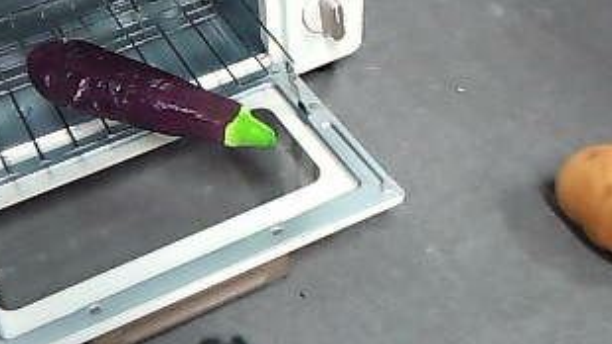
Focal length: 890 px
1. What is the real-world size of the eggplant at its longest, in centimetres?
around 17.0 cm
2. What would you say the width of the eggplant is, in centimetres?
around 3.9 cm
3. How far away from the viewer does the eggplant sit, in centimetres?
around 57.4 cm
